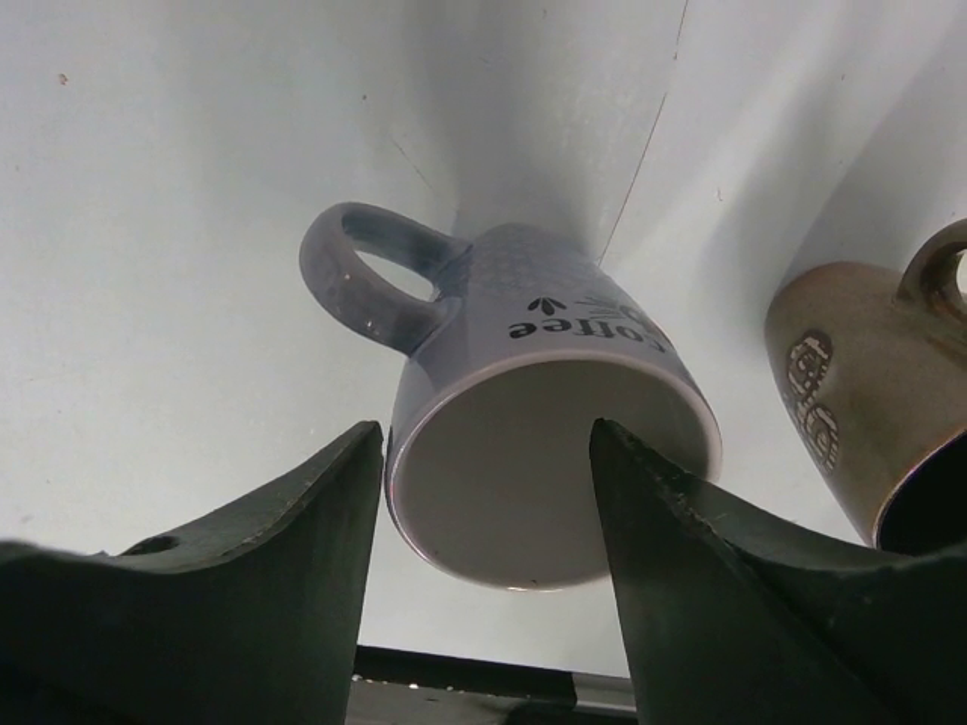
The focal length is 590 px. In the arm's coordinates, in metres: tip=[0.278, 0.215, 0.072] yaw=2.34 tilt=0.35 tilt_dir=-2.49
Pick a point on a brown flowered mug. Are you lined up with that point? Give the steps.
Brown flowered mug: pixel (868, 340)
Where the gripper would land: (485, 433)
Gap right in the image ≈ 0.099 m
Gap up in the image ≈ 0.018 m
Image right, in the arm's axes = (cos(yaw), sin(yaw)) = (cos(2.34), sin(2.34)) = (-0.696, 0.718)
Image up, in the arm's axes = (-sin(yaw), cos(yaw)) = (-0.718, -0.696)
Move = gap right × image right + gap up × image up = 0.099 × (-0.696, 0.718) + 0.018 × (-0.718, -0.696) = (-0.082, 0.059) m
Goal = tip + move = (0.278, 0.215) + (-0.082, 0.059) = (0.196, 0.274) m
Length of the move = √((-0.082)² + 0.059²) = 0.101 m
Lined up (within 0.02 m)? 0.101 ≥ 0.02, so no
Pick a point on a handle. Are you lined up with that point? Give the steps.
Handle: pixel (373, 308)
Where the gripper would land: (485, 433)
Gap right in the image ≈ -0.023 m
Gap up in the image ≈ 0.040 m
Image right, in the arm's axes = (cos(yaw), sin(yaw)) = (cos(2.34), sin(2.34)) = (-0.696, 0.718)
Image up, in the arm's axes = (-sin(yaw), cos(yaw)) = (-0.718, -0.696)
Move = gap right × image right + gap up × image up = -0.023 × (-0.696, 0.718) + 0.040 × (-0.718, -0.696) = (-0.013, -0.044) m
Goal = tip + move = (0.278, 0.215) + (-0.013, -0.044) = (0.265, 0.171) m
Length of the move = √((-0.013)² + (-0.044)²) = 0.046 m
Lined up (within 0.02 m)? 0.046 ≥ 0.02, so no
